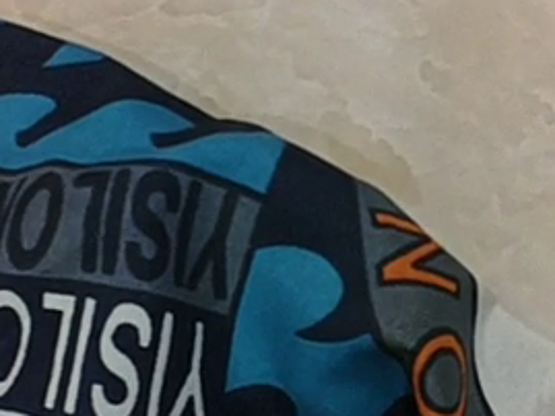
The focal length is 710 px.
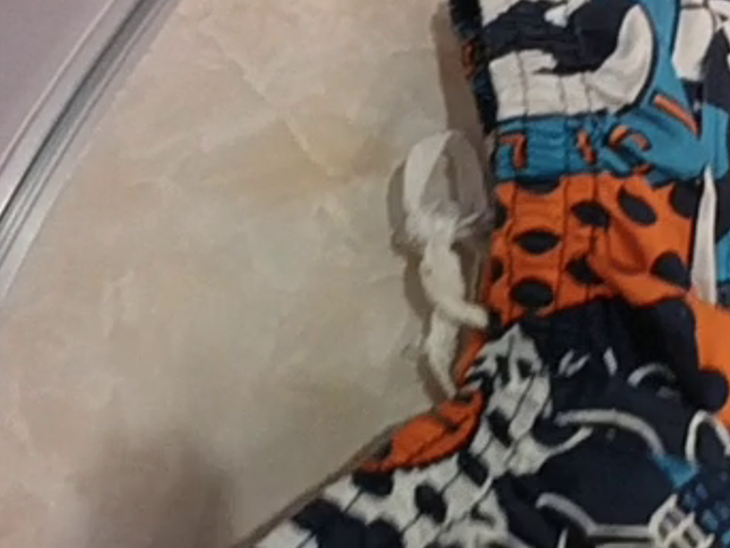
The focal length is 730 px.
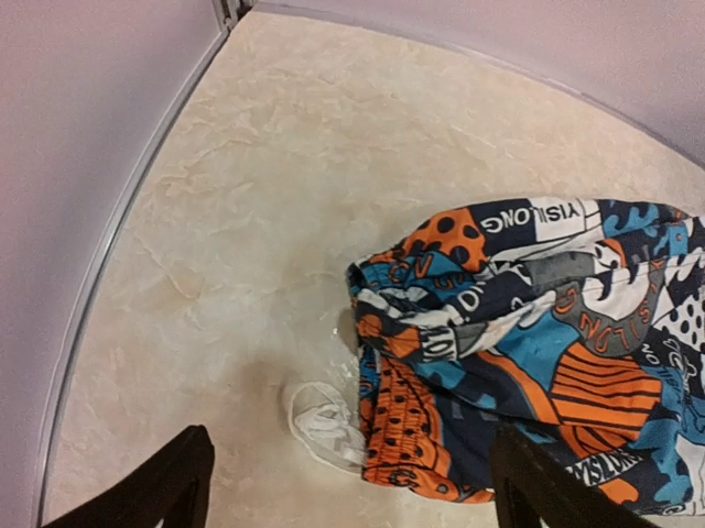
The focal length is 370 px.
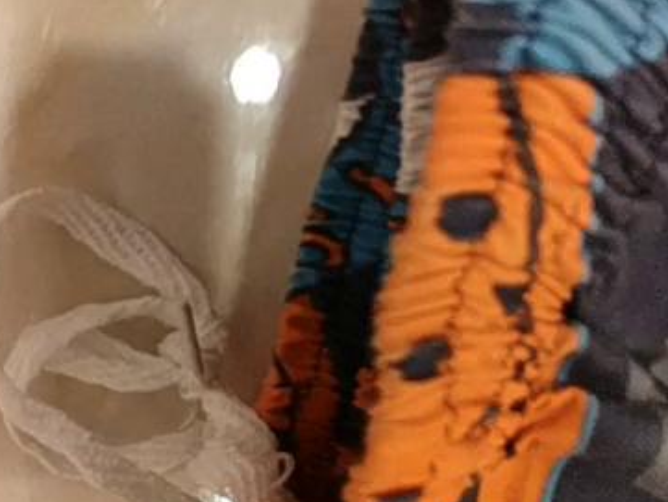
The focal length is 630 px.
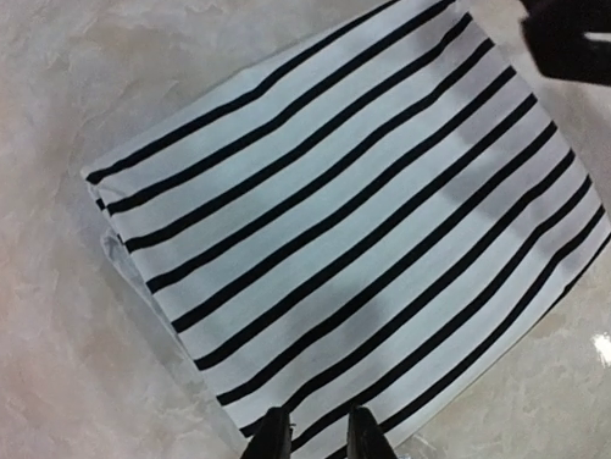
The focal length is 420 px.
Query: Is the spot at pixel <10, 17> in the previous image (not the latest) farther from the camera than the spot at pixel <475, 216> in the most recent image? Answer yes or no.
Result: No.
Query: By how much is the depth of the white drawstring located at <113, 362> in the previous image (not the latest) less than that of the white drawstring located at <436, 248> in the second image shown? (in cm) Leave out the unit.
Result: 9.3
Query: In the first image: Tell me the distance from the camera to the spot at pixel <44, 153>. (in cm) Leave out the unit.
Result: 13.9
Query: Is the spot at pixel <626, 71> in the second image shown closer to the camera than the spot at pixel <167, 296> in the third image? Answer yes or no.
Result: Yes.
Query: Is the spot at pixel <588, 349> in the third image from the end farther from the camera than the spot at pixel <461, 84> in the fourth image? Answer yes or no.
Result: Yes.
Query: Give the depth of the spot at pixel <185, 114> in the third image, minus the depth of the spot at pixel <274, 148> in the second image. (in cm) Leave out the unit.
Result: 6.7
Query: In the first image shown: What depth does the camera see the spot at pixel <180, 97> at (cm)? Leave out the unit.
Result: 15.1
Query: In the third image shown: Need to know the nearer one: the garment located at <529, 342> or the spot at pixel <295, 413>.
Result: garment located at <529, 342>
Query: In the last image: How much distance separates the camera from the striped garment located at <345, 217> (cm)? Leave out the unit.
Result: 19.5
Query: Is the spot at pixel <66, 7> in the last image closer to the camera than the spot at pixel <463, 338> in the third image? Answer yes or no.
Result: No.
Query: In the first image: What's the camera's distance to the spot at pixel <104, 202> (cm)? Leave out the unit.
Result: 13.0
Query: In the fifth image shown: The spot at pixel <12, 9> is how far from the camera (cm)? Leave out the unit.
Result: 21.7
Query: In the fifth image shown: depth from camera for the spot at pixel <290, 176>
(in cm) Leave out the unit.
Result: 19.7
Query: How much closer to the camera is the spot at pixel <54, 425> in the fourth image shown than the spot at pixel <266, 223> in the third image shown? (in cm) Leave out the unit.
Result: 15.9
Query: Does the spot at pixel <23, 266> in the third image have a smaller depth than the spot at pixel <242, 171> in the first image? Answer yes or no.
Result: No.
